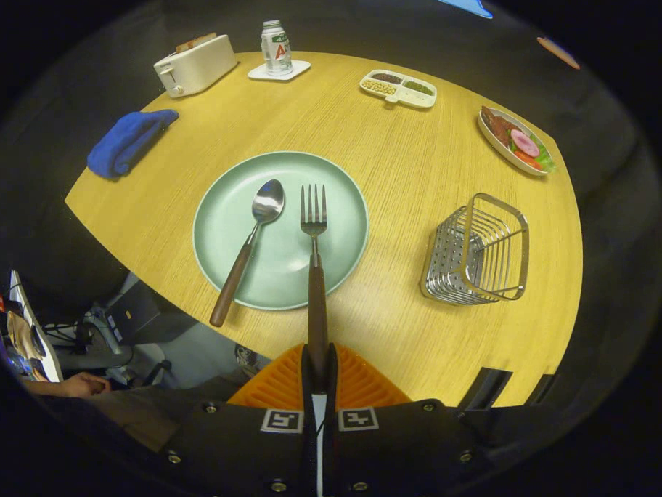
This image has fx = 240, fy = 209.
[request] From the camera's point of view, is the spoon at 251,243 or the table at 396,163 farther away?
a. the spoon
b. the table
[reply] b. the table
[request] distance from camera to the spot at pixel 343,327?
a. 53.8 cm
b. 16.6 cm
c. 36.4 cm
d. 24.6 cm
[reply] d. 24.6 cm
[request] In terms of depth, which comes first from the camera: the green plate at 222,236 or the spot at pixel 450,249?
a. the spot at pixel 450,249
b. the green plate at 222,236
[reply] a. the spot at pixel 450,249
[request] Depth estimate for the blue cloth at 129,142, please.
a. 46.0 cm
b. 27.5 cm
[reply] b. 27.5 cm
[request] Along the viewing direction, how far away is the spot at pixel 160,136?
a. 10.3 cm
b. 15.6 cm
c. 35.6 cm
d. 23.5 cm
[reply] c. 35.6 cm
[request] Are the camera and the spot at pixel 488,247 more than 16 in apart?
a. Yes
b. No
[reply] b. No
